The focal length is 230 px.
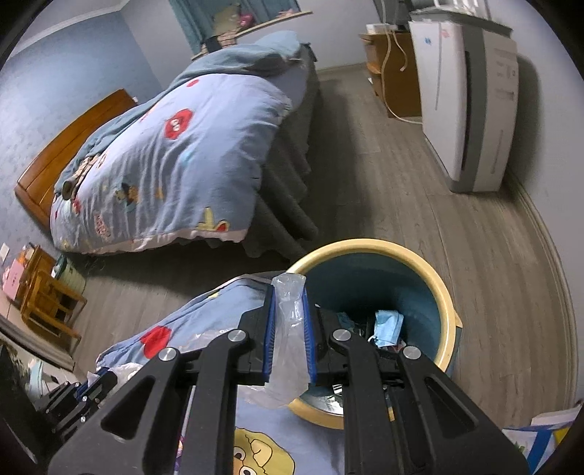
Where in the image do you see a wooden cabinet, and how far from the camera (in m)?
[398,77], 0.813 m

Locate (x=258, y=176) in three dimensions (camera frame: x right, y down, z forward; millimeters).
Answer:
(-48, -100, 343)

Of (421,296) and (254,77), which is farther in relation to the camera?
(254,77)

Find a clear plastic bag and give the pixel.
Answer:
[287, 344]

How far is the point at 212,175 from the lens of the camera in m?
0.315

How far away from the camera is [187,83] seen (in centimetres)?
45.3

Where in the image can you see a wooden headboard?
[69, 146]

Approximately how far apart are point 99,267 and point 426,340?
70.32 inches

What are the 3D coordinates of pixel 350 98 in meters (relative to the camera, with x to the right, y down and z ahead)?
(0.453, -1.029, 1.367)

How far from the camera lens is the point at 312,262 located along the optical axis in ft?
1.098

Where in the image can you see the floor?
[402,183]

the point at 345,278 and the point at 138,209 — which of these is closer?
the point at 345,278

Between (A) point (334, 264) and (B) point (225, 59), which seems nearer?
(A) point (334, 264)

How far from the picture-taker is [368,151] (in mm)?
895

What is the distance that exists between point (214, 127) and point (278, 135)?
25.5 cm

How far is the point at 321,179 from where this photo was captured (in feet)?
2.860

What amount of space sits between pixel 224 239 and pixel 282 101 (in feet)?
1.031

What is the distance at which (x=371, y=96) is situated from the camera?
4.283ft

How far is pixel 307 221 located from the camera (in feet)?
1.805

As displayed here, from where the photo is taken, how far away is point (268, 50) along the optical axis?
15.66 inches

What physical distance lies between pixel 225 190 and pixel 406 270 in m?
0.290

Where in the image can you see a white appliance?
(471, 102)

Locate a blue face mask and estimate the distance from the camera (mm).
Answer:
(389, 323), 368 mm
